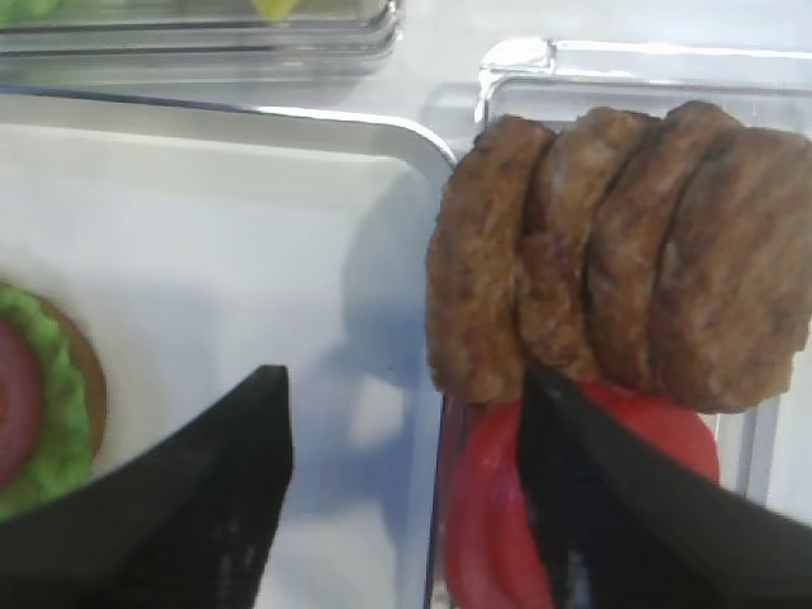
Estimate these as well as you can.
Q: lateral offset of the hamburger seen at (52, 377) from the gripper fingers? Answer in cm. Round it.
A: 12 cm to the left, more or less.
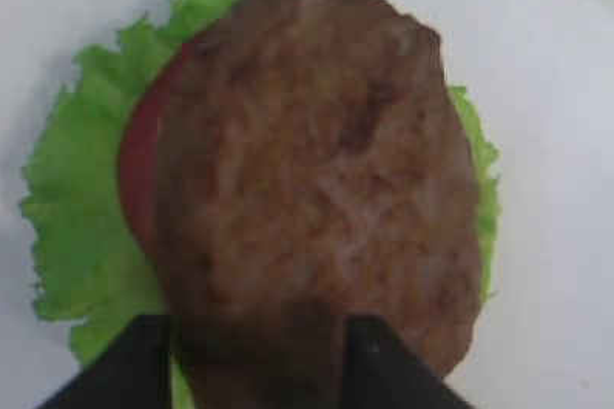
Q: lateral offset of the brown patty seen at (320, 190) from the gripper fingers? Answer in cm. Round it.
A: 1 cm to the right, more or less.
